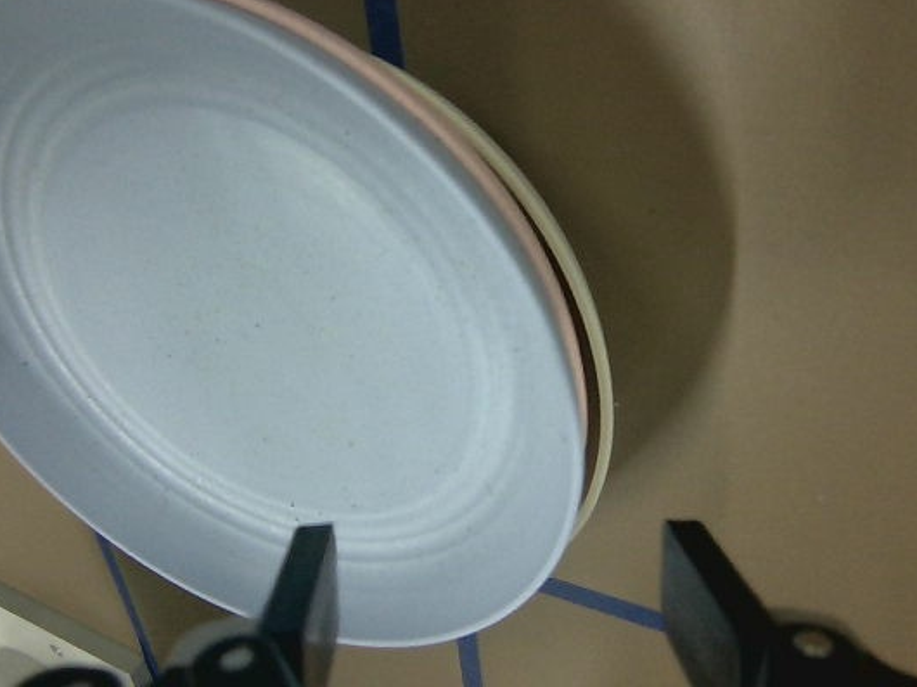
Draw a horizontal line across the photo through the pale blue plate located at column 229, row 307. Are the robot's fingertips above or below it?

below

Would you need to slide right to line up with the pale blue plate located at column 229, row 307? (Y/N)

N

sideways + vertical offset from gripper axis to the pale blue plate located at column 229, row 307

left by 3.2 in, then up by 1.3 in

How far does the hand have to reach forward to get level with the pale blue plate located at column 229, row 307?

roughly 4.3 in

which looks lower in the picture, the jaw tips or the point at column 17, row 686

the point at column 17, row 686

